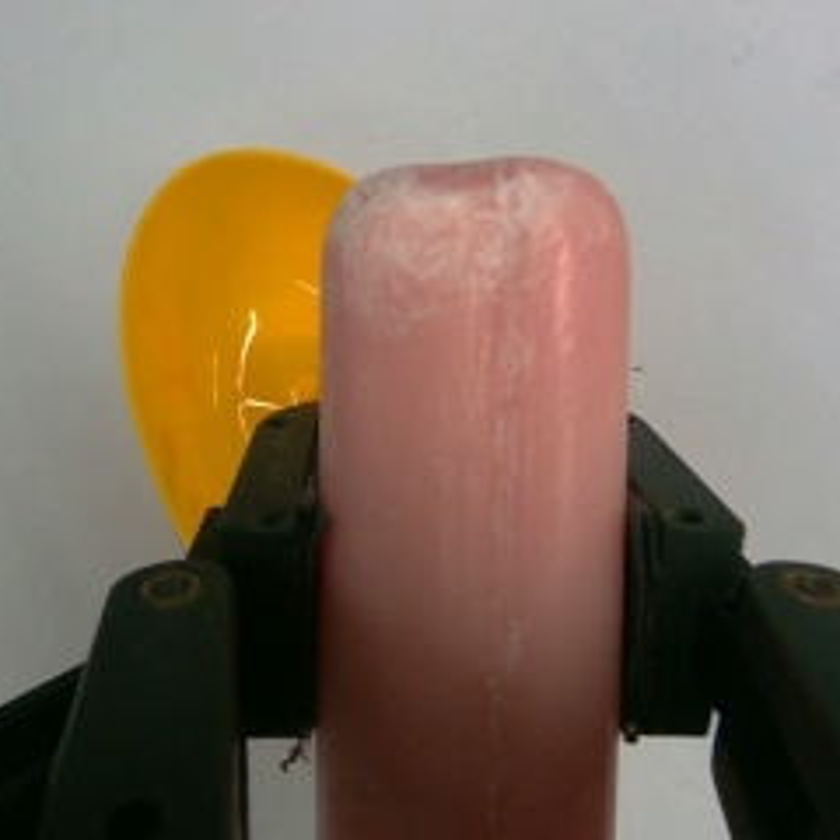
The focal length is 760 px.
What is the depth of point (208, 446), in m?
0.16
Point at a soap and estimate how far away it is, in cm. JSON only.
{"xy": [477, 250], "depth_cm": 7.1}
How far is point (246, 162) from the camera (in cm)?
15.5
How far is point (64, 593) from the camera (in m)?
0.19
